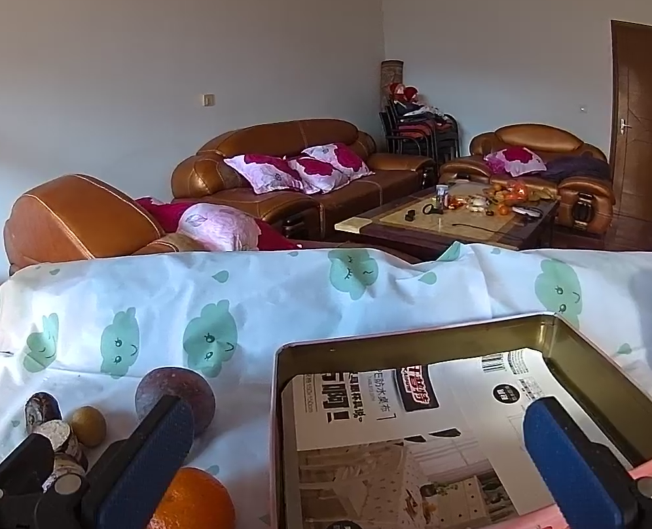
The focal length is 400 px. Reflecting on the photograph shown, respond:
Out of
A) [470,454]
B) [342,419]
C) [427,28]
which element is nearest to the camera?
[470,454]

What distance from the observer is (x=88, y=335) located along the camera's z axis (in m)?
0.319

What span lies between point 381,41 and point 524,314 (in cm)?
476.3

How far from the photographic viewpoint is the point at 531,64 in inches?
134.25

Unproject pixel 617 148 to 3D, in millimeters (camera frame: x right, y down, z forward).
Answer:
(2924, -1238, 3178)

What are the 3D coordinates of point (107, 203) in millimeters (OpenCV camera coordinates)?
(-706, -201, 1154)

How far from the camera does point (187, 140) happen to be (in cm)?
262.5

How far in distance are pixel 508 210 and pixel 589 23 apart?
9.885 ft

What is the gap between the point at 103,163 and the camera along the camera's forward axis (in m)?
2.162

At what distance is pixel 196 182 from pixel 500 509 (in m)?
2.526

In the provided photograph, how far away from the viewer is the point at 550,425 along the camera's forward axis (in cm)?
8.5

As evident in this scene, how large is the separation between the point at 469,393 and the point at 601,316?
5.51 inches

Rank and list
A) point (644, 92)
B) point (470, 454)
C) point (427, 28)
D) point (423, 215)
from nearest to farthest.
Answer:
1. point (470, 454)
2. point (423, 215)
3. point (644, 92)
4. point (427, 28)

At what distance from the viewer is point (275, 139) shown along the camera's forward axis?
2.933 metres

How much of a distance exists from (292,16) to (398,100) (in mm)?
1498

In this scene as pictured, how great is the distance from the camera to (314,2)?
128.57 inches

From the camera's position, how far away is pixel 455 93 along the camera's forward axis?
398.1 centimetres

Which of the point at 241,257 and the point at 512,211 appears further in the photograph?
the point at 512,211

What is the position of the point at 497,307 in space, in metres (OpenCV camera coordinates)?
(0.130, 0.032, 0.287)

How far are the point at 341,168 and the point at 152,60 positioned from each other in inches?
62.84

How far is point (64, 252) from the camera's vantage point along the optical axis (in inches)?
42.41

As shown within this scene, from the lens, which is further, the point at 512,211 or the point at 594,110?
the point at 594,110

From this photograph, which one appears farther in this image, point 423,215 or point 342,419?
point 423,215
